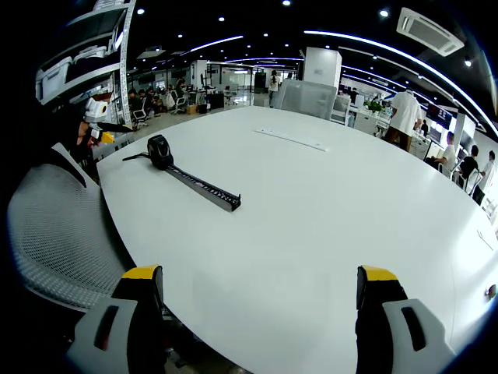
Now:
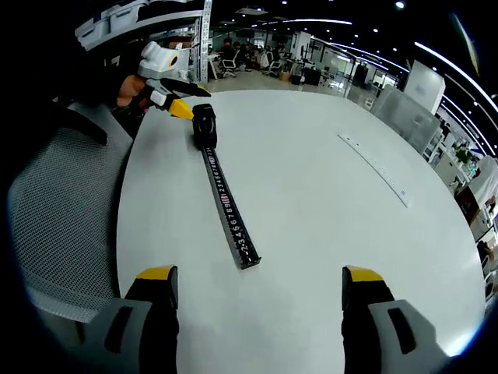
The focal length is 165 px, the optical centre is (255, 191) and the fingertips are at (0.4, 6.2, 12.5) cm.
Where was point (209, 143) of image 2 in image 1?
[168, 162]
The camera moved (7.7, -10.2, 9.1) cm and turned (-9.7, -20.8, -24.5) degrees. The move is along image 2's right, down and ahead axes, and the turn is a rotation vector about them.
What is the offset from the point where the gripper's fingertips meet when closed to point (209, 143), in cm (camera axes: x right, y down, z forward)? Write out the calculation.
In image 1: (168, 162)
Lens distortion: too large to triangulate
Estimated depth ≈ 31.7 cm
Right of the camera ≈ -9.2 cm
Down from the camera ≈ -9.7 cm
Offset = (right, down, depth) − fingertips = (-9.2, -9.7, 31.7) − (0.4, 6.2, 12.5) = (-9.6, -15.9, 19.2) cm
Between the fingers? no
